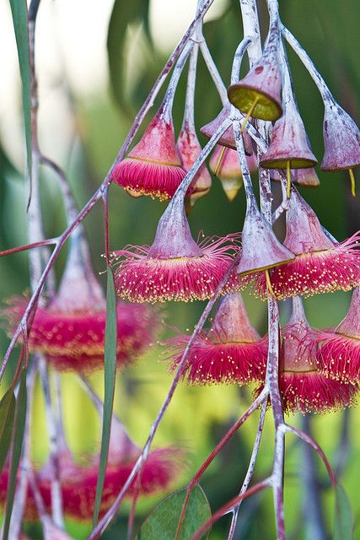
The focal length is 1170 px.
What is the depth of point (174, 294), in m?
0.39
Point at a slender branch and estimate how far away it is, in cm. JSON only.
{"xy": [249, 469], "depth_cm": 35.8}
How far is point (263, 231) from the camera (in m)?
0.35
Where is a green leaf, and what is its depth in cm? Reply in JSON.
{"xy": [108, 386], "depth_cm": 38.1}
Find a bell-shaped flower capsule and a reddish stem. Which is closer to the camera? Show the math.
Bell-shaped flower capsule: pixel (175, 263), depth: about 38.5 cm
Reddish stem: pixel (231, 506), depth: about 34.2 cm
Depths: 34.2 < 38.5
Answer: reddish stem
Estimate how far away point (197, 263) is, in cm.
38.8
